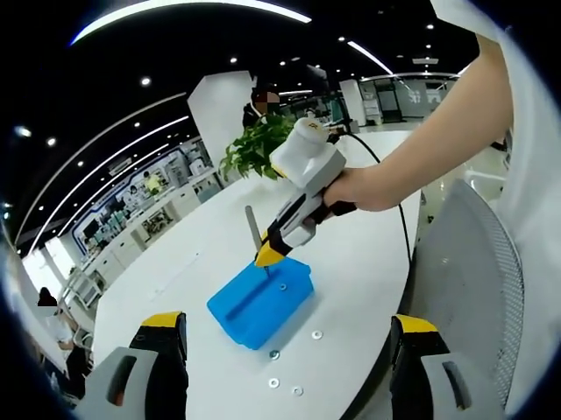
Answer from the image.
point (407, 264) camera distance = 11.0 in
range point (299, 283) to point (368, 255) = 5.9 in
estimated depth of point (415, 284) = 9.5 in
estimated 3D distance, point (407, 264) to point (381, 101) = 252.4 in
